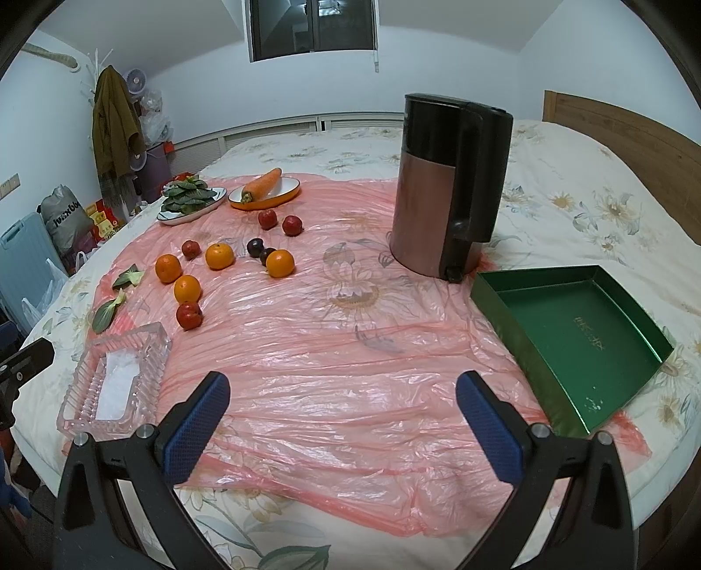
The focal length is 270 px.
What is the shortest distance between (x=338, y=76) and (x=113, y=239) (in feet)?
5.872

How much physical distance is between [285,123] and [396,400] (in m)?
2.108

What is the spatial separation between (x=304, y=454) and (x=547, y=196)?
32.23 inches

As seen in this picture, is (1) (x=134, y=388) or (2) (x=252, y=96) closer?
(1) (x=134, y=388)

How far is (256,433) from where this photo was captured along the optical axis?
177 millimetres

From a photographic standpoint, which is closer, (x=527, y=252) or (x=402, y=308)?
(x=402, y=308)

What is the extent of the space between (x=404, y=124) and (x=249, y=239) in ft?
0.996

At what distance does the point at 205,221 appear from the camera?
0.493 m

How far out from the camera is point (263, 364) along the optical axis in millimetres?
233

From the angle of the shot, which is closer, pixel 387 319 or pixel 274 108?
pixel 387 319

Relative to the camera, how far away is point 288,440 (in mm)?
174

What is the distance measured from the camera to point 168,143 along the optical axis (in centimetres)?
166.4

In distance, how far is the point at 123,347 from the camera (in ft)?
0.834

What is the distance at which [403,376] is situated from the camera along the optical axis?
0.707ft

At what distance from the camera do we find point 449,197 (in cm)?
28.7

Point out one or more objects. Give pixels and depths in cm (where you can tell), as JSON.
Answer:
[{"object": "empty green box", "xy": [574, 342]}, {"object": "empty clear glass tray", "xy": [114, 382]}, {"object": "pink plastic sheet", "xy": [351, 373], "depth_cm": 22.1}]

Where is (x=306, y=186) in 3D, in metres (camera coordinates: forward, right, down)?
(0.607, -0.086, -0.259)

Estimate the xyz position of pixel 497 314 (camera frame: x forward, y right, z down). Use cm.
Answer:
(25.0, 16.2, 2.0)
